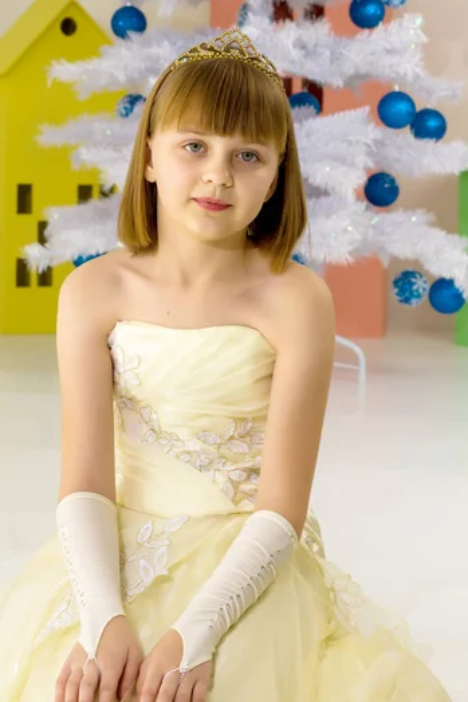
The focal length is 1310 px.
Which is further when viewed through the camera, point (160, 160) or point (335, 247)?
point (335, 247)

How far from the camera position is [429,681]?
117 centimetres

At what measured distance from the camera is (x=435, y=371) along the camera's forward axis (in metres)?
3.73

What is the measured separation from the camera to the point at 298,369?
1200 millimetres

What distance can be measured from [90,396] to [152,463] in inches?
3.5

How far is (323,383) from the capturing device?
48.0 inches

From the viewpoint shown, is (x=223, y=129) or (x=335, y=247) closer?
(x=223, y=129)

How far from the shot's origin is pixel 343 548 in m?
2.02

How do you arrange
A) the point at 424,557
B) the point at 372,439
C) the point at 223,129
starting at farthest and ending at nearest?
1. the point at 372,439
2. the point at 424,557
3. the point at 223,129

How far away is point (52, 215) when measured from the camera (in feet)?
11.7

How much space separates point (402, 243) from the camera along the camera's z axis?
3377 mm

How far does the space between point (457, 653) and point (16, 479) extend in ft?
3.41

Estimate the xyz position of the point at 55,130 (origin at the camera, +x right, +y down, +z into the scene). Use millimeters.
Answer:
(-495, -611, 3650)

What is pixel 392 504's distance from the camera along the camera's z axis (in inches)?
90.5

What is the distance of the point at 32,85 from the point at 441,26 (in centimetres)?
144

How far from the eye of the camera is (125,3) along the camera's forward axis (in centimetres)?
406

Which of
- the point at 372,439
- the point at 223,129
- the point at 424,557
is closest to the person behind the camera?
the point at 223,129

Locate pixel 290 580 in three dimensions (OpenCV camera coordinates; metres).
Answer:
(0.05, 0.20, 1.15)

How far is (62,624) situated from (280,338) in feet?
1.07

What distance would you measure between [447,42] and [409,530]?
2857 millimetres

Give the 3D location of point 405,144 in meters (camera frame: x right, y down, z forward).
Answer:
(0.45, -0.54, 3.47)

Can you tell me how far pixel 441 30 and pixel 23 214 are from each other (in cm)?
159
